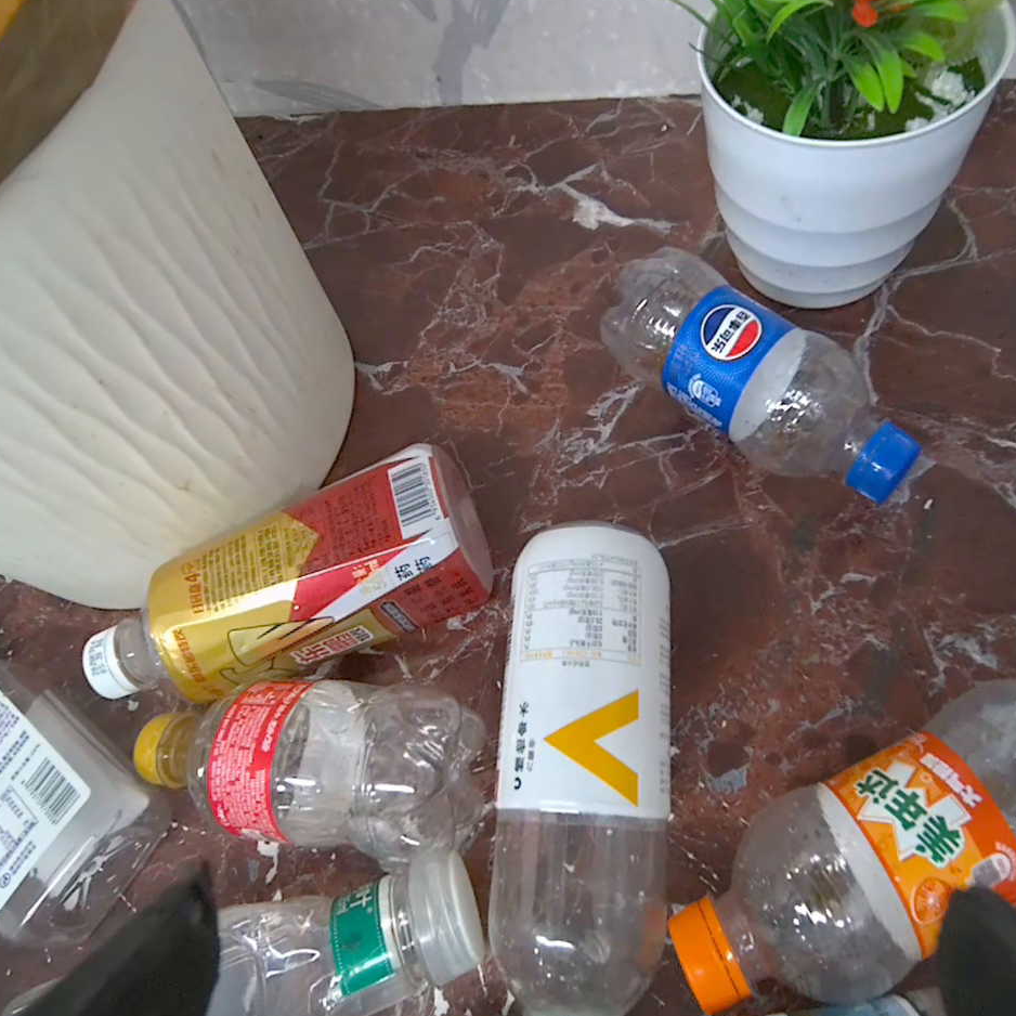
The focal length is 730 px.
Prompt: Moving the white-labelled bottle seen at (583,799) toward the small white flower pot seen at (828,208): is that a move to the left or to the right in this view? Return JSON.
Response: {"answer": "right"}

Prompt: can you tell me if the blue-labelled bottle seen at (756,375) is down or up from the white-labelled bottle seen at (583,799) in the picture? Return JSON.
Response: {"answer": "up"}

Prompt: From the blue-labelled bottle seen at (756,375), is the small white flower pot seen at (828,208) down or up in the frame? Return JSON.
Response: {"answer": "up"}

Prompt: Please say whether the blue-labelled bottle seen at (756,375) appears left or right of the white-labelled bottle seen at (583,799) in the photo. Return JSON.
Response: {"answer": "right"}

